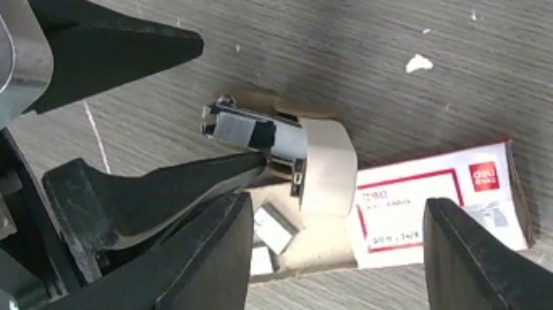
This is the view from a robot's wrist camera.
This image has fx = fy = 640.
the box at (477, 176) offset from fingertips along pointing direction: 5 centimetres.
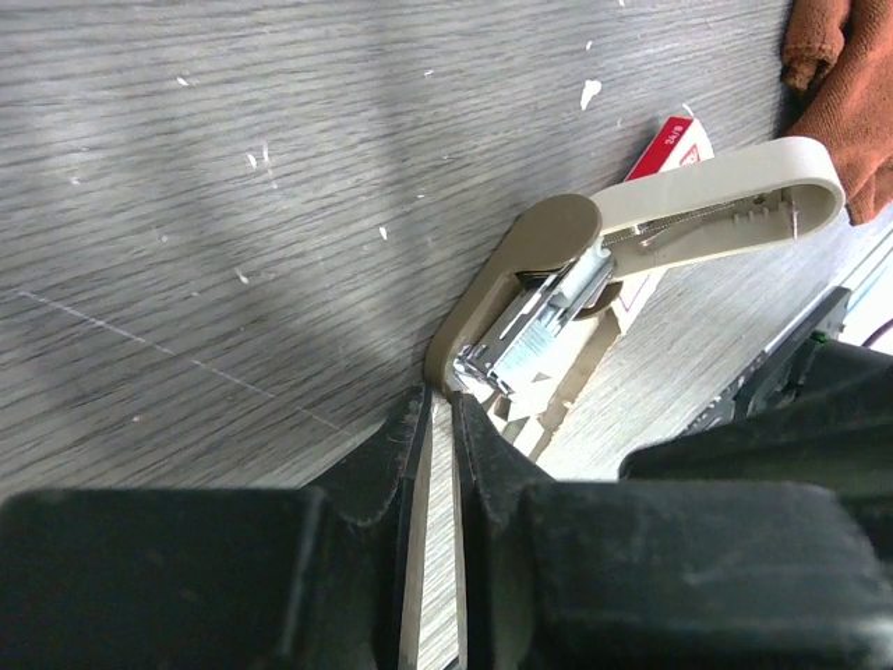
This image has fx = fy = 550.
the stapler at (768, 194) offset from fingertips along pointing direction: 3 centimetres.
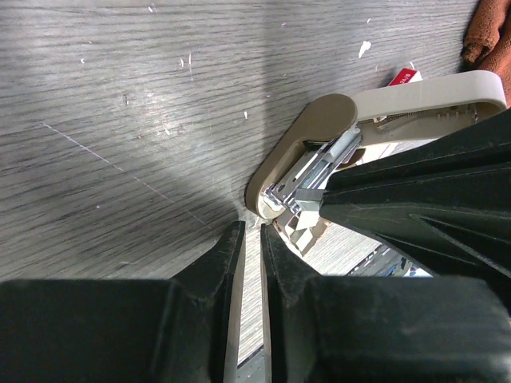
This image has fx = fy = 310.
the rust-brown cloth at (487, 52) offset from fingertips along pointing direction: 16 centimetres.
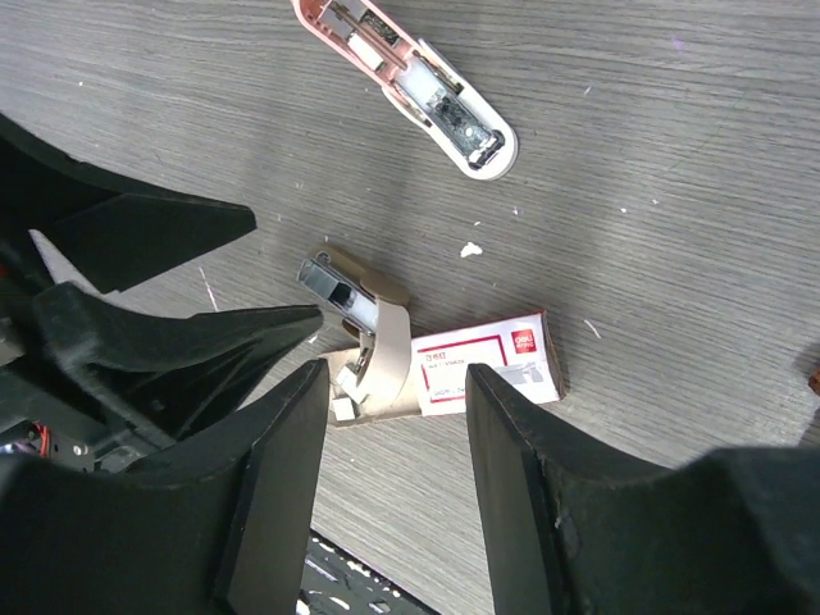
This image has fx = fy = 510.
the stapler at (426, 89) offset from fingertips along pointing direction: 13 centimetres.
